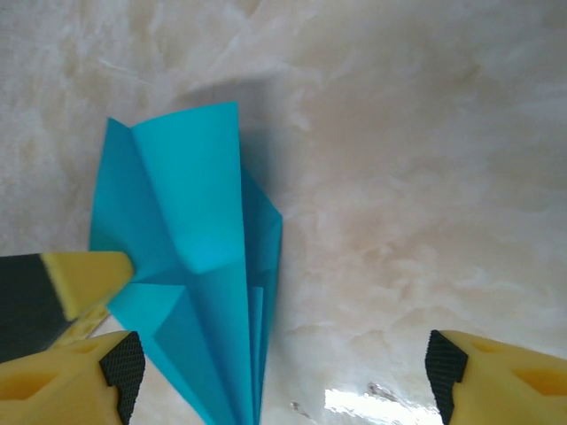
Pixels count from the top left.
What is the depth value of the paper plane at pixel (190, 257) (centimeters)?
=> About 19.3 centimeters.
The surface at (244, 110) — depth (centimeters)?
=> Its depth is about 22.6 centimeters.
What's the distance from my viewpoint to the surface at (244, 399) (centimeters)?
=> The depth is 17.4 centimeters.
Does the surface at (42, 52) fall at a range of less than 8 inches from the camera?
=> no
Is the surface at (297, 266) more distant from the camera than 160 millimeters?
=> yes
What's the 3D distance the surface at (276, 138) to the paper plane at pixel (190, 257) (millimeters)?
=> They're about 86 millimeters apart.
